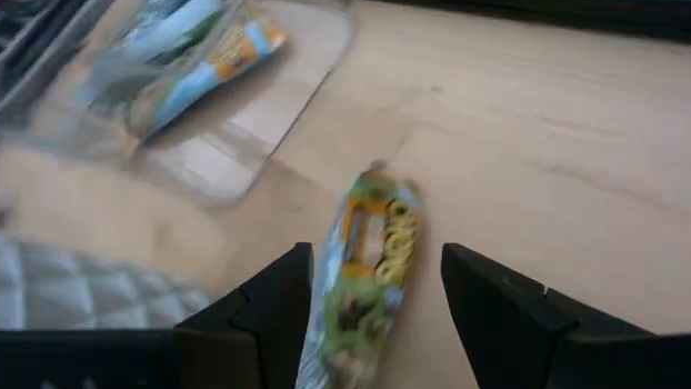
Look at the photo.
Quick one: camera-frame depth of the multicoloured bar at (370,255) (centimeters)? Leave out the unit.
14.0
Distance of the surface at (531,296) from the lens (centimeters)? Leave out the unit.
7.1
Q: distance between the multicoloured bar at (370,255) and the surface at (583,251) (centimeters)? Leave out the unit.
7.5
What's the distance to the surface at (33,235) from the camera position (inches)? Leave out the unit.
11.4
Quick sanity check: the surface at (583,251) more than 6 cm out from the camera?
yep
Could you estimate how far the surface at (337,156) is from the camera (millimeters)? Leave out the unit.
188
